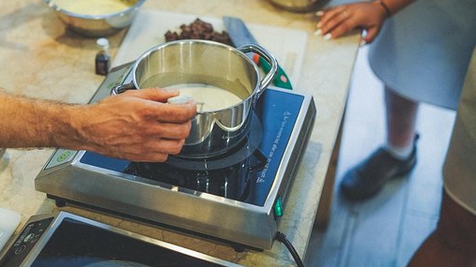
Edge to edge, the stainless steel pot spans 0.2 m.
